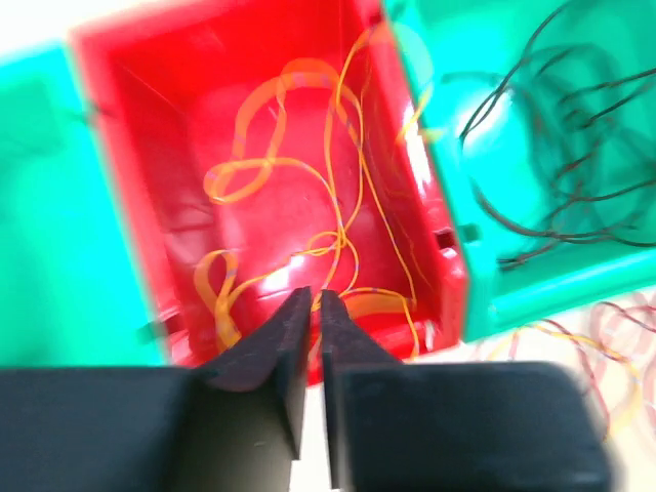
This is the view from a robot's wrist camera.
Estimate the distance between the camera and the spot at pixel (179, 308). Spell it out. Sixteen centimetres
Estimate the distance between the camera and the spot at pixel (205, 37). Spell it out. Seventeen centimetres
Estimate the distance between the camera and the spot at pixel (374, 270). Spell it out. Twenty-two centimetres
Estimate the distance between the camera and the spot at pixel (476, 239). Spell it out. Fifteen centimetres
Estimate the distance between the camera and the spot at pixel (497, 105). Spell it out. Twenty-two centimetres
Estimate the distance between the camera and the spot at pixel (299, 88). Spell it out. Twenty-two centimetres
How far is it from the spot at pixel (476, 239) over to the spot at pixel (374, 270)? Spell it out. Eight centimetres
Tell me the distance from the viewpoint to the spot at pixel (406, 37). Spell it out. Fifteen centimetres
